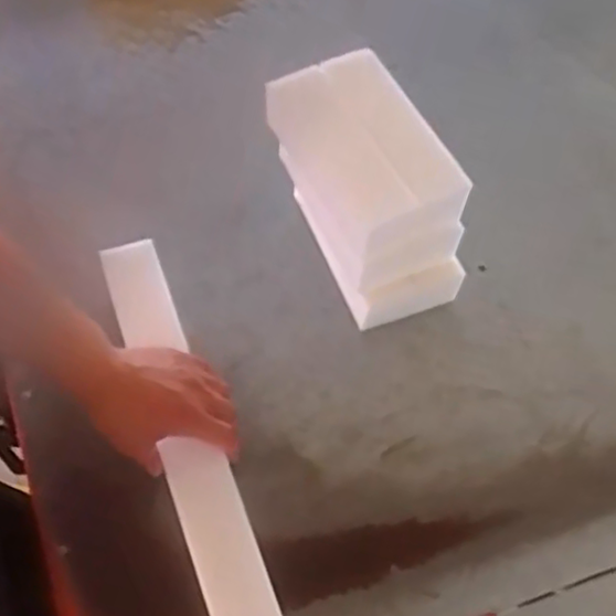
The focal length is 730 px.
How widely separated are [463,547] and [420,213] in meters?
0.301

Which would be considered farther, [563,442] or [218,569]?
[563,442]

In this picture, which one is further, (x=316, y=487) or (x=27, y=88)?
(x=27, y=88)

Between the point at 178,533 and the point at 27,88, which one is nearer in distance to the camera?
the point at 178,533

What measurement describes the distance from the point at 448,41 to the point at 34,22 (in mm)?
517

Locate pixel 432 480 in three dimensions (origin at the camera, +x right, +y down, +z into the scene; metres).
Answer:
(0.116, 0.161, 0.662)

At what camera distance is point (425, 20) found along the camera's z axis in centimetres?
101.4

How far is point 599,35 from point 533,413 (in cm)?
51.6

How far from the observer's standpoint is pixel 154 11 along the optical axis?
0.949 m

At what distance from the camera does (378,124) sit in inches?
27.08

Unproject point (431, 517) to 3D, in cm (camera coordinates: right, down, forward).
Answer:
(11.3, 19.2, 65.0)

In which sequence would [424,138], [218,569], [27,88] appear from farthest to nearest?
[27,88] > [424,138] > [218,569]

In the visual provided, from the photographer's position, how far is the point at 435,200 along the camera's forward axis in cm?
65.6

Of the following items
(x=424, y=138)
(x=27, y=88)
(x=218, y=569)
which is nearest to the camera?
(x=218, y=569)

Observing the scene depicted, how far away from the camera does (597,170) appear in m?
0.980

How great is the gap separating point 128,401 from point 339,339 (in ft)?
0.819

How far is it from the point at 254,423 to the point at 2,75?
20.51 inches

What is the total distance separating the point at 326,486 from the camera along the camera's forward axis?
0.661 meters

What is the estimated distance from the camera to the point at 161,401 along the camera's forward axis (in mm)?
587

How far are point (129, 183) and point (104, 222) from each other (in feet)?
0.197

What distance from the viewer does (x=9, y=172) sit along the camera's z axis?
83.7cm

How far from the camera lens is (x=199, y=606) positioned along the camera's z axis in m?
0.606

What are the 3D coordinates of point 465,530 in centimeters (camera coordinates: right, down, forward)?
(14.4, 20.4, 64.6)
